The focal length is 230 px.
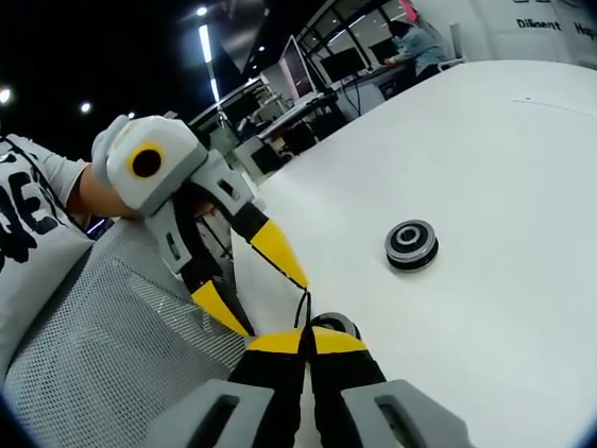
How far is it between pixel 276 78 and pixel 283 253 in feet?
17.107

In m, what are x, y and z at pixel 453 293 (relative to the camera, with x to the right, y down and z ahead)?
(0.103, 0.047, 0.119)

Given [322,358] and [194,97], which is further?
[194,97]

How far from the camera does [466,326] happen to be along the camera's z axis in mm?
96

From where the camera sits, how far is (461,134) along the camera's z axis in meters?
0.249

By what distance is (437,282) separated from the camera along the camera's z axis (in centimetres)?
13.3

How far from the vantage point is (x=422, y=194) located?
0.212m

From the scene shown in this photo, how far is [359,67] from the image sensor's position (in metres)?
2.039

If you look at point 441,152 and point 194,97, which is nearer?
point 441,152

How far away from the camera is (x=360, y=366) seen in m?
0.067

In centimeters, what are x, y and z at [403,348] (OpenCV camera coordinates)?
(6.5, 7.8, 11.3)

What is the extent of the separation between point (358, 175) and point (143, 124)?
0.290m

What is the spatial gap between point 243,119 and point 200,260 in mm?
3484

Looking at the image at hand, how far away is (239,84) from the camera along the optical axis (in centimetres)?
433.1

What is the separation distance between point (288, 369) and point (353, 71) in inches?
106.31

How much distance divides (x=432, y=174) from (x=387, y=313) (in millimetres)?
177

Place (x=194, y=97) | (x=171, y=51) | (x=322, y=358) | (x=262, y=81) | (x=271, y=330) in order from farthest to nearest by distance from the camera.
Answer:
1. (x=262, y=81)
2. (x=194, y=97)
3. (x=171, y=51)
4. (x=271, y=330)
5. (x=322, y=358)

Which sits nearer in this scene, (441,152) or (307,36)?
(441,152)

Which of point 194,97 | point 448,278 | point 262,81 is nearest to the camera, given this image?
point 448,278

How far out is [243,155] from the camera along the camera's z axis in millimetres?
3543

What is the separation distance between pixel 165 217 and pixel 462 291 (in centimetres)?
22.8

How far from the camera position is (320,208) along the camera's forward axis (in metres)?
0.315

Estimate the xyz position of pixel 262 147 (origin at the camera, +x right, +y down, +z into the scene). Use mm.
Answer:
(-580, -1253, 3480)
